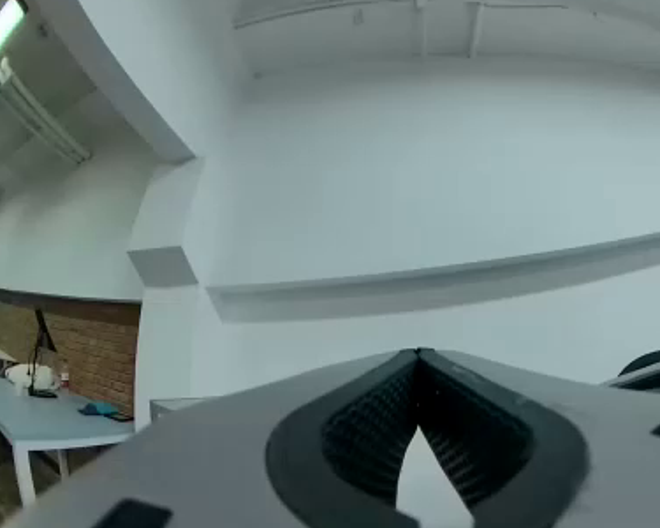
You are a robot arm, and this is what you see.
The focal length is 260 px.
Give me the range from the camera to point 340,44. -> It's 152.0 cm away.
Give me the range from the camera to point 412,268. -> It's 103.6 cm away.
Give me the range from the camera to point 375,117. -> It's 136.3 cm away.
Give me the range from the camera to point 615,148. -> It's 85.2 cm away.
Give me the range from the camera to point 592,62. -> It's 104.7 cm away.
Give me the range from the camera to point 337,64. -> It's 164.9 cm away.
